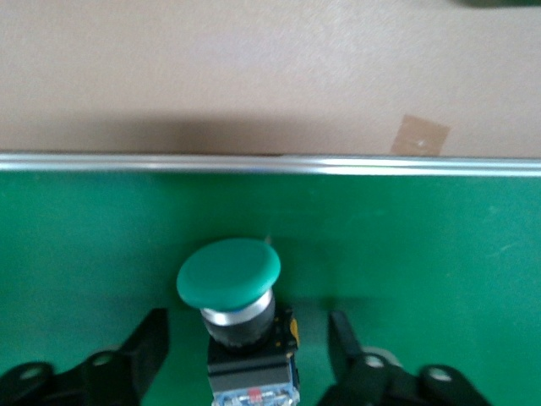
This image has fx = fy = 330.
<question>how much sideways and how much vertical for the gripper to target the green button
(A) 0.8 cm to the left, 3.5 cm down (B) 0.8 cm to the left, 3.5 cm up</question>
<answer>B</answer>
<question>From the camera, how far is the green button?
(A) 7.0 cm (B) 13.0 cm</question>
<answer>B</answer>
